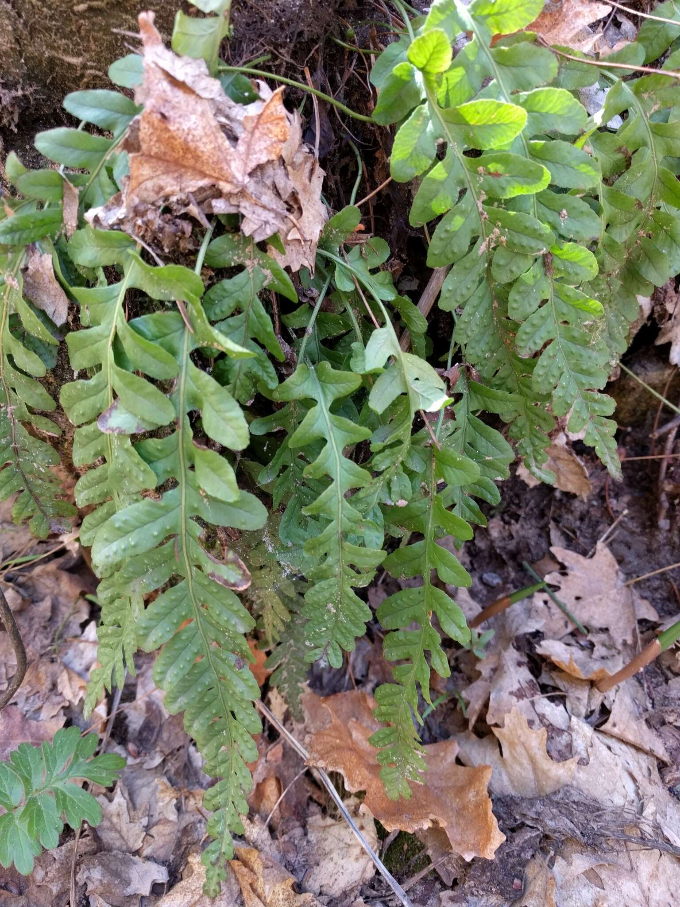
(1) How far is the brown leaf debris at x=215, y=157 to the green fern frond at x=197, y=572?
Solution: 138mm
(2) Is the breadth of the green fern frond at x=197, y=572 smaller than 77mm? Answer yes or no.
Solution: yes
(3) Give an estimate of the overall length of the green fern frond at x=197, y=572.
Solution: 204mm
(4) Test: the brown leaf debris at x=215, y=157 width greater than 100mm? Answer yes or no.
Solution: no
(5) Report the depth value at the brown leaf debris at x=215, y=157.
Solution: 219mm
